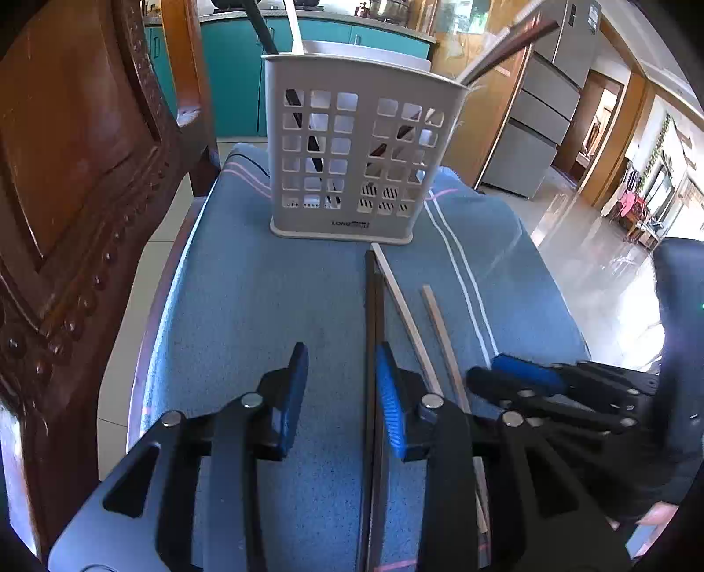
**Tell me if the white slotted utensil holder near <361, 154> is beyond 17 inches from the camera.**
No

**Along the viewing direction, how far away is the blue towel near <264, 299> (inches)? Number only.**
7.4

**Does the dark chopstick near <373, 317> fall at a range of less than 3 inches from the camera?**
No

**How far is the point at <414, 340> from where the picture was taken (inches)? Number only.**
7.1

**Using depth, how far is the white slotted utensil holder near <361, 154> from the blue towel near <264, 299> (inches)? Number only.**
5.0

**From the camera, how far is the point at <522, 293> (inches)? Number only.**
8.8

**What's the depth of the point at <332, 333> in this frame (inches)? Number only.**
7.1

